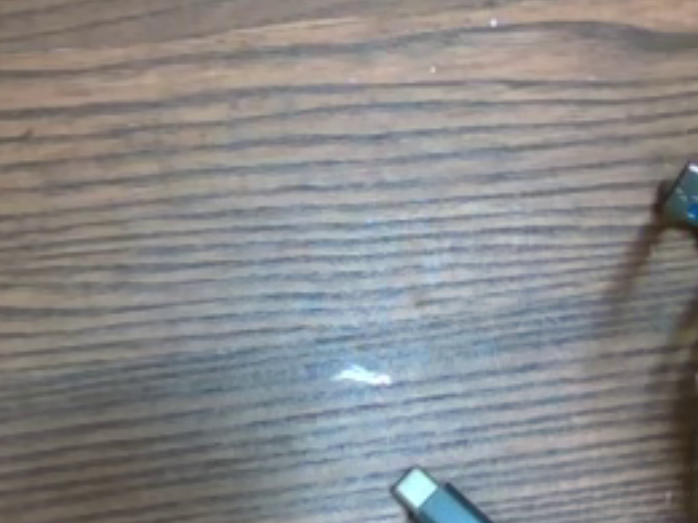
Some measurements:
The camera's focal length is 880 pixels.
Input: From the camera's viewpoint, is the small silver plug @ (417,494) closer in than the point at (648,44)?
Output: Yes.
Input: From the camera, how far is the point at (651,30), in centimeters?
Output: Approx. 21.9 centimeters.
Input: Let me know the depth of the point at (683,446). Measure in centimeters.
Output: Approx. 19.3 centimeters.
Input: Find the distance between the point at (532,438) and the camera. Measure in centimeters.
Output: Approx. 18.9 centimeters.
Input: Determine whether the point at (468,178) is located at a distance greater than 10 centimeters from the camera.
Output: Yes.
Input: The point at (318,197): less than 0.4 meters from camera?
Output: Yes.
